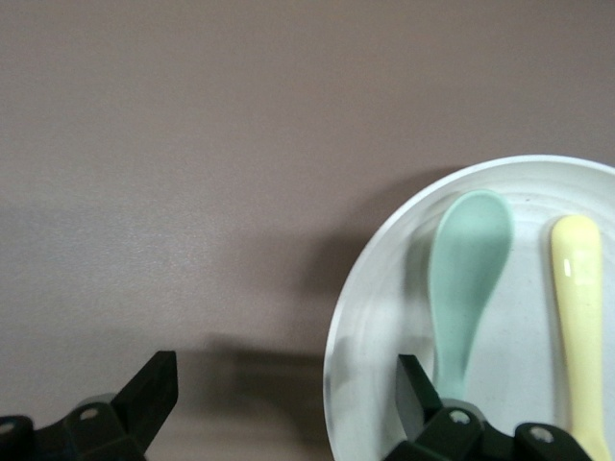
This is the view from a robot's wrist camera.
(1) Work out how far left or right the plate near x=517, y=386 is from the claw. [cm]
Solution: right 11.4
(2) Work out how far left or right the mint-green spoon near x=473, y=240 is from the claw. [cm]
Solution: right 8.9
(3) If the hand keeps moving straight where it points, how far until the fingertips are level with the plate? [cm] Just the number.
Solution: 1.9
(4) Along the approach direction, how far is the mint-green spoon past the fingertips? [cm] Just the number.
Solution: 2.0
